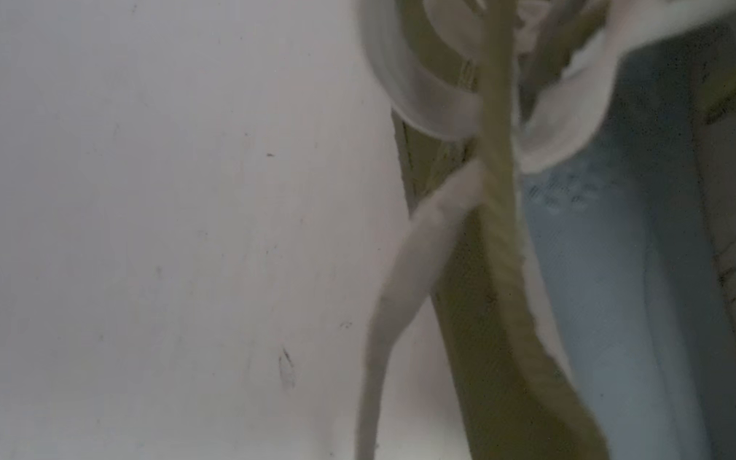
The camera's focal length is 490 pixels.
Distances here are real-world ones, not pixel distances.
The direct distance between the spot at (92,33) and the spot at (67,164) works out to 1.4 inches.
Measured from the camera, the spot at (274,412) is 5.7 inches away.
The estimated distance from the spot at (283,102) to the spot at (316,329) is 2.5 inches.
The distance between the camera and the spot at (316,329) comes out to 5.8 inches.
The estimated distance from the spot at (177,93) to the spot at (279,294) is 2.4 inches.
